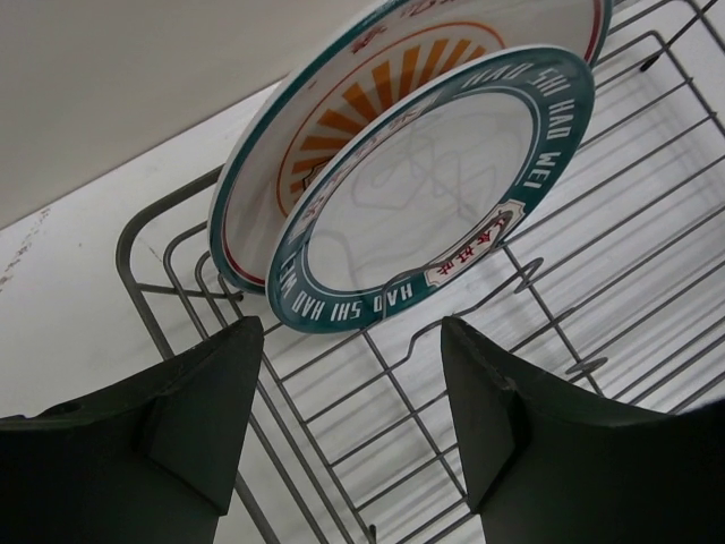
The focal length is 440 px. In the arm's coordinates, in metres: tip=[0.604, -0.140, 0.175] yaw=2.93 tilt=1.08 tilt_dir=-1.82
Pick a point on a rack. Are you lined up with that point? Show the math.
Rack: at (605, 291)
Where the gripper would land if lowered vertically: (344, 344)
Offset right in the picture ≈ 0.186 m
Offset up in the picture ≈ 0.035 m
Picture right, in the arm's axes = (cos(yaw), sin(yaw)) = (cos(2.93), sin(2.93)) = (-0.978, 0.210)
Picture up, in the arm's axes = (-sin(yaw), cos(yaw)) = (-0.210, -0.978)
Move = offset right × picture right + offset up × picture up = 0.186 × (-0.978, 0.210) + 0.035 × (-0.210, -0.978) = (-0.189, 0.005) m
Goal = tip + move = (0.604, -0.140) + (-0.189, 0.005) = (0.415, -0.135) m
Length of the move = √((-0.189)² + 0.005²) = 0.189 m
Lined up (within 0.02 m)? 0.189 ≥ 0.02, so no
